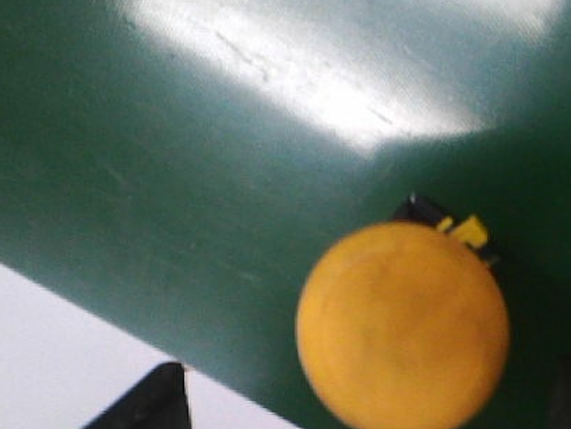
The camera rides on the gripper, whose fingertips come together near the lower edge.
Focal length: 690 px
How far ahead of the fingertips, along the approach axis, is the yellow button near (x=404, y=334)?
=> The approach depth from the fingertips to the yellow button near (x=404, y=334) is about 1.1 cm.
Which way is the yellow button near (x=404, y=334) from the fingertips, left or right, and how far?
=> To line the gripper up with the yellow button near (x=404, y=334), it needs to move 0.3 cm right.
